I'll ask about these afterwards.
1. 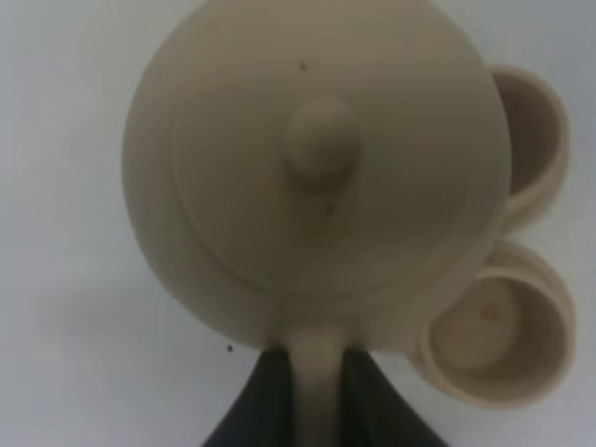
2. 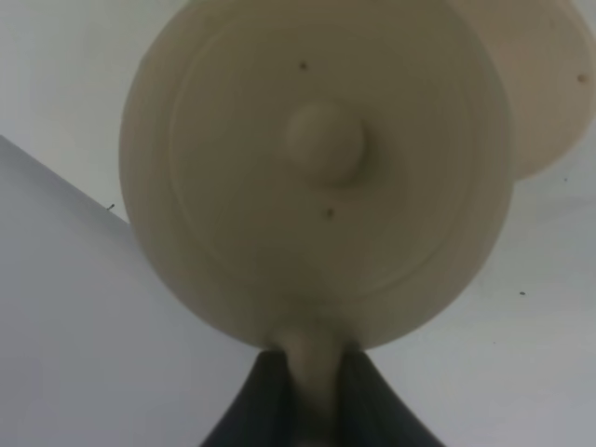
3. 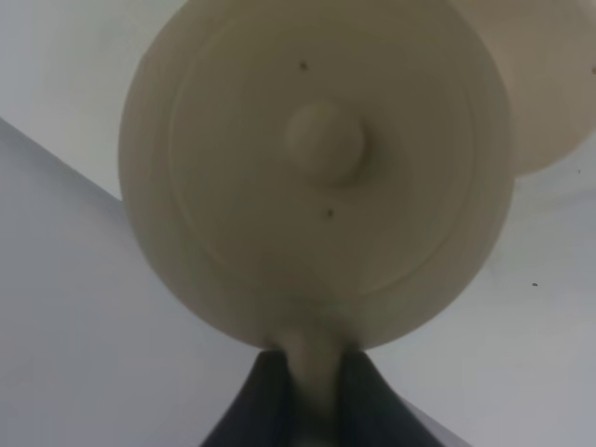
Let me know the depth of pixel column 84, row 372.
Around 352 mm

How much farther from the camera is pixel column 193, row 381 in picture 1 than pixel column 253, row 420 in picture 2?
196 mm

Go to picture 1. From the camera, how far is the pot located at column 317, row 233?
Around 143 mm

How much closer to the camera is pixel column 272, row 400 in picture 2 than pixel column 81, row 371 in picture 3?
257 mm

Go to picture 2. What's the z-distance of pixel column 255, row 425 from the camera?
Around 88 mm

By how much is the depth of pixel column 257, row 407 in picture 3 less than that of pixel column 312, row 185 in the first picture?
52 mm

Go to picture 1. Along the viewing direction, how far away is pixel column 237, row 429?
Around 87 mm

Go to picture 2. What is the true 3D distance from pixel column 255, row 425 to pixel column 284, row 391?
Around 13 mm

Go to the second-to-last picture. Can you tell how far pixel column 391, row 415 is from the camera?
Around 91 mm

